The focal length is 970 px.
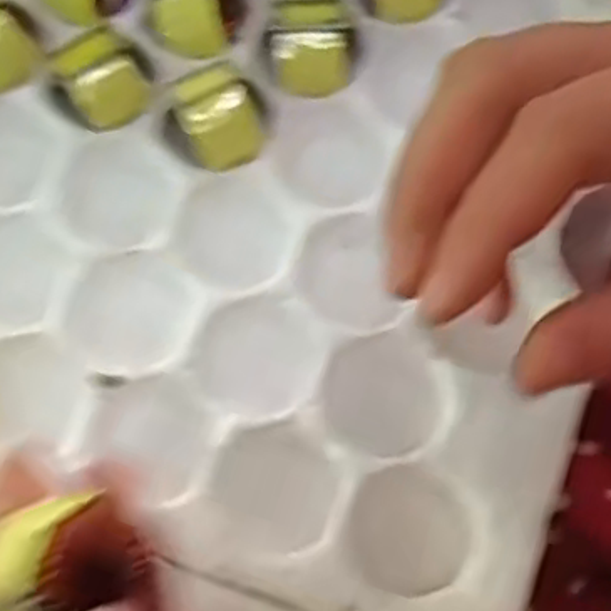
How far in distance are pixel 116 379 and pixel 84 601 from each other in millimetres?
121

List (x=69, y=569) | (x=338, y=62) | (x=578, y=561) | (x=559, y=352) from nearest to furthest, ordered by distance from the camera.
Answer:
(x=69, y=569) → (x=559, y=352) → (x=338, y=62) → (x=578, y=561)

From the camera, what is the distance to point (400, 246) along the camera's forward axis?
0.20 metres

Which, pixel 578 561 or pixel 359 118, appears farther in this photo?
pixel 578 561

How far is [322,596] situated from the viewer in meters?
0.25

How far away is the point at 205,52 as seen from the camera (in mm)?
303

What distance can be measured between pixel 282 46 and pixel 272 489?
133 mm

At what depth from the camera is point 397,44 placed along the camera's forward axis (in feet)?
1.02

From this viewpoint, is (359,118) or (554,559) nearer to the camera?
(359,118)

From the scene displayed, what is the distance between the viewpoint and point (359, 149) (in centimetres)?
30.6

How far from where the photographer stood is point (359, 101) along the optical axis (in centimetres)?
30.0

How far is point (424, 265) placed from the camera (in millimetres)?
196

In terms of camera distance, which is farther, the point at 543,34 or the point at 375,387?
the point at 375,387

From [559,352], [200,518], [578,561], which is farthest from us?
[578,561]

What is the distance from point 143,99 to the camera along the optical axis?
293 millimetres

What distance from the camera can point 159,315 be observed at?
0.30 metres

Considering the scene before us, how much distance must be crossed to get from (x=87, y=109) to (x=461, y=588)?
0.571 feet

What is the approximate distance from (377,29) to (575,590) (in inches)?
9.41

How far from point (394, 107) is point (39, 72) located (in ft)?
0.36

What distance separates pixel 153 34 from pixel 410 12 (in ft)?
0.27

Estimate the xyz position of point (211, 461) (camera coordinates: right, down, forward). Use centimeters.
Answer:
(-2.6, 4.3, 26.6)

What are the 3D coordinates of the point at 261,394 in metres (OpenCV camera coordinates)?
(-0.014, 0.028, 0.304)

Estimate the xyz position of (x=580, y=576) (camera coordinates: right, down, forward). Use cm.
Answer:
(11.2, 11.1, 39.6)
